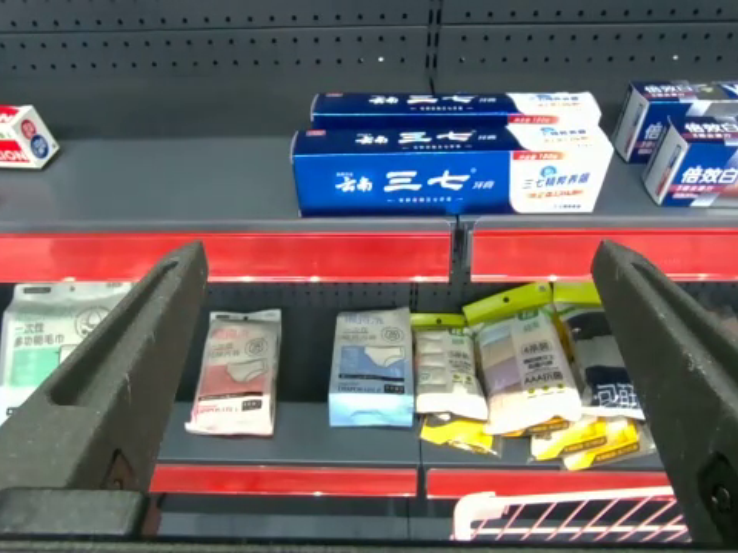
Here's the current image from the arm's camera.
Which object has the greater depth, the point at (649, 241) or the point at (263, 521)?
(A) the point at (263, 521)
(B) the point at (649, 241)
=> (A)
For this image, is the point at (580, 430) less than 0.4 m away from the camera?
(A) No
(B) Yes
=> (A)
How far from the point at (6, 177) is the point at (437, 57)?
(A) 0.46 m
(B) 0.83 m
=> (A)
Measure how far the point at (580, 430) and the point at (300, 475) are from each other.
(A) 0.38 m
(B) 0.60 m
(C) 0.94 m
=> (A)
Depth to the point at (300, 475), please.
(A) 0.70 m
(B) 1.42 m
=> (A)
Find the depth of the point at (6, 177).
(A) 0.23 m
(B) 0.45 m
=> (B)
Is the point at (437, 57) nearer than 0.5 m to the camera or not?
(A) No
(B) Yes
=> (A)
